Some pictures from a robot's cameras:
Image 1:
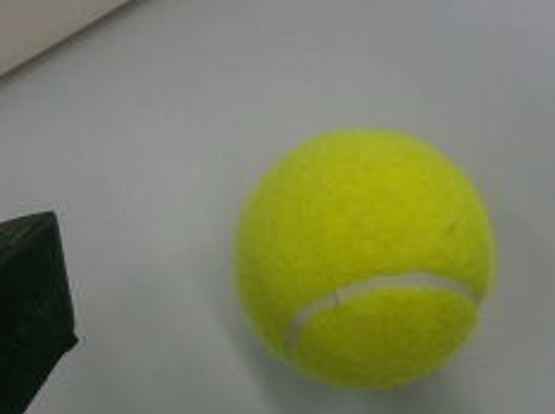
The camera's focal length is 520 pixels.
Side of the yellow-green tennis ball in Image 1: right.
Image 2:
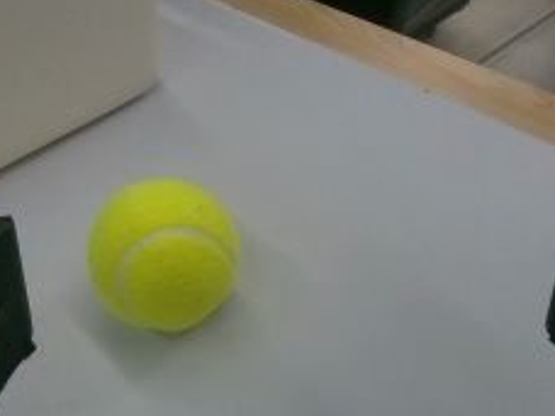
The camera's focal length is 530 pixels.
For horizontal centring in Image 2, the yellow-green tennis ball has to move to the right.
